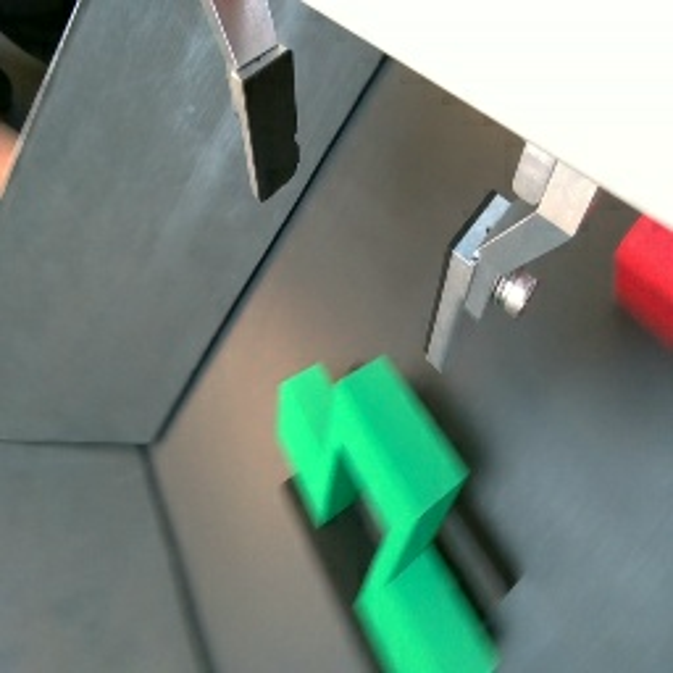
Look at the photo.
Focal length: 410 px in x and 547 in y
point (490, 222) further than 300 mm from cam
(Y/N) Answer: N
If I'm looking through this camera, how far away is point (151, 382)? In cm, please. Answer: Roughly 39.8 cm from the viewpoint.
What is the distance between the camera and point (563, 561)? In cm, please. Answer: It's 21.7 cm away.
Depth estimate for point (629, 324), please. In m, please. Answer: I'd estimate 0.217 m.
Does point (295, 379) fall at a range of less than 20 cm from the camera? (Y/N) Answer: N
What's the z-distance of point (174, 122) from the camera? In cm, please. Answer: Its depth is about 34.4 cm.
